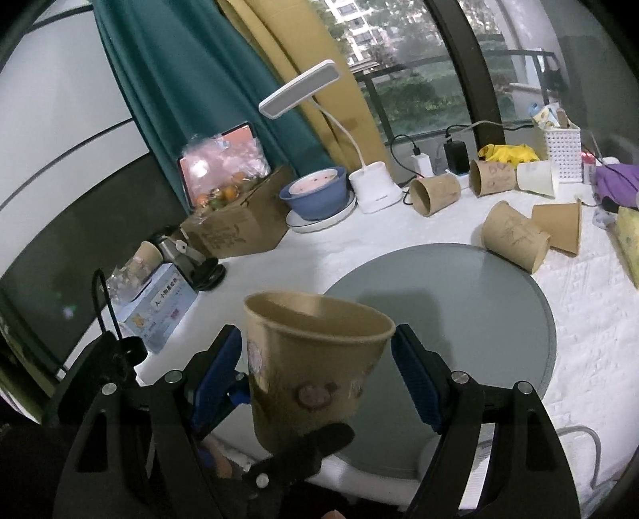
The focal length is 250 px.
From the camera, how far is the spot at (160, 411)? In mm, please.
54 millimeters

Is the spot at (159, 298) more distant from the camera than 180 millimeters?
Yes

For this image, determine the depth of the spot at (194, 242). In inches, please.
24.9 inches

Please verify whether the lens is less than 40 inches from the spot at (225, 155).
Yes

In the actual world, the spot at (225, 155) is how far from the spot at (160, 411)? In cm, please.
63.5 centimeters

